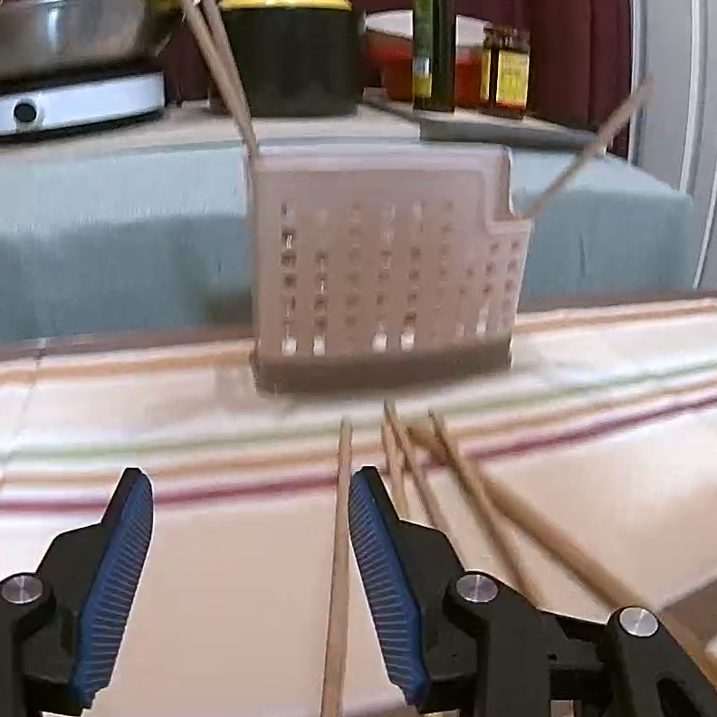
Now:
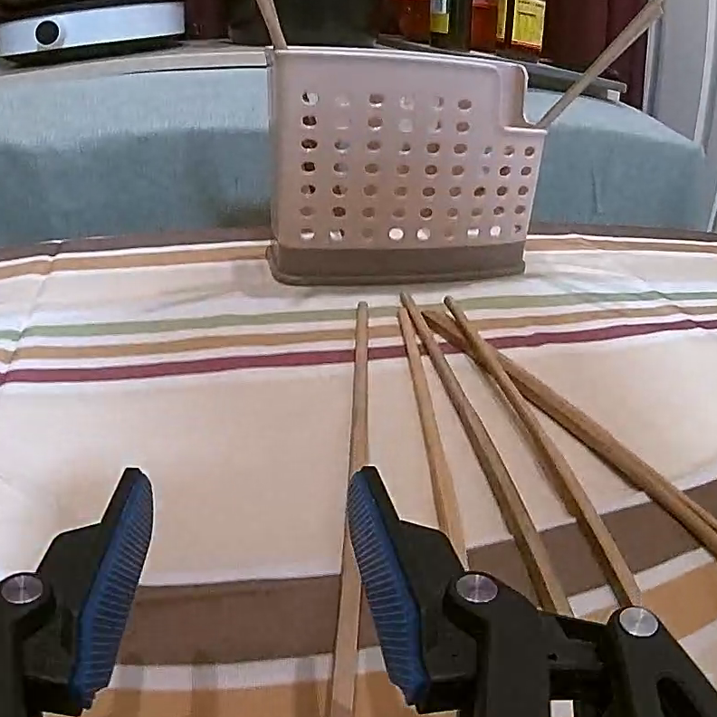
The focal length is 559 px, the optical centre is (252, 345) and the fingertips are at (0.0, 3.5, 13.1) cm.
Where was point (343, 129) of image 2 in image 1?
[323, 240]
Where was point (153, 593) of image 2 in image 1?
out of view
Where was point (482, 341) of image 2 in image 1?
[465, 459]
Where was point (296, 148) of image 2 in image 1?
[276, 260]
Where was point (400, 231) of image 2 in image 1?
[384, 336]
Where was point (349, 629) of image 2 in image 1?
out of view
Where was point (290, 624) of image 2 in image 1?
out of view
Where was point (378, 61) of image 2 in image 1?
[357, 172]
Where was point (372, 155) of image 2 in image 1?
[353, 263]
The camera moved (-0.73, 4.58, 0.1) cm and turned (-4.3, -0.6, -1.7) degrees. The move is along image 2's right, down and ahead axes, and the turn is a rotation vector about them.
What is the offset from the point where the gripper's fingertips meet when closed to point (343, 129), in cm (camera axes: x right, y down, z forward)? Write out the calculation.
Match in image 1: (323, 240)
Lens distortion: too large to triangulate
Depth by eye ~ 30.8 cm
Right of the camera ~ 5.4 cm
Down from the camera ~ -12.6 cm
Offset = (right, down, depth) - fingertips = (5.4, -12.6, 30.8) - (0.0, 3.5, 13.1) = (5.4, -16.1, 17.7) cm
Would closing now pinch that exact spot? no
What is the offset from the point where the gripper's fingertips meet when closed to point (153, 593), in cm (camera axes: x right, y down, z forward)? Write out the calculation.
Match in image 1: out of view, so can't triangulate
Depth by eye ~ 17.1 cm
Right of the camera ~ -3.3 cm
Down from the camera ~ 8.3 cm
Offset = (right, down, depth) - fingertips = (-3.3, 8.3, 17.1) - (0.0, 3.5, 13.1) = (-3.3, 4.8, 4.0) cm
Would closing now pinch that exact spot? no
